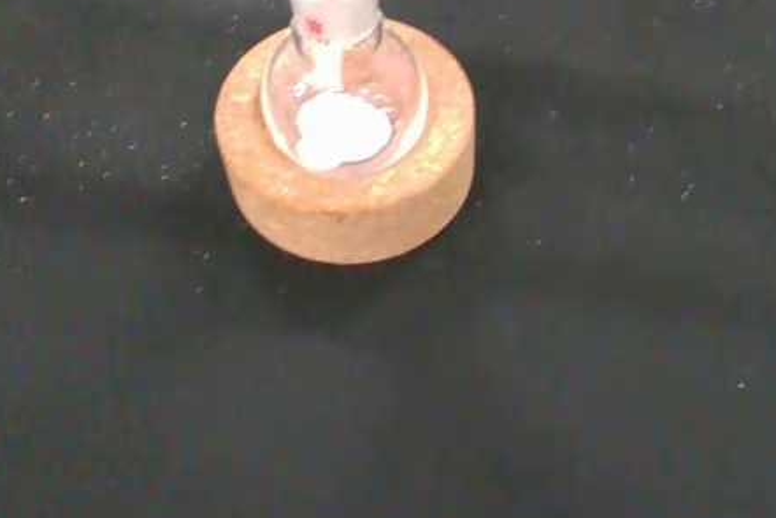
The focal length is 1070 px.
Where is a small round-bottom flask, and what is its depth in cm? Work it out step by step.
Location: (341, 83)
Endpoints: (265, 72), (422, 72)
Apparent size = 422 - 265 = 157 px
True size ~ 4.6 cm
Depth = focal length * true size / apparent size = 1070 * 4.6 / 157 = 31.4 cm
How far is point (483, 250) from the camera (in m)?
0.336
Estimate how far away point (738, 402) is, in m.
0.311
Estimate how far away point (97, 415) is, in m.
0.299
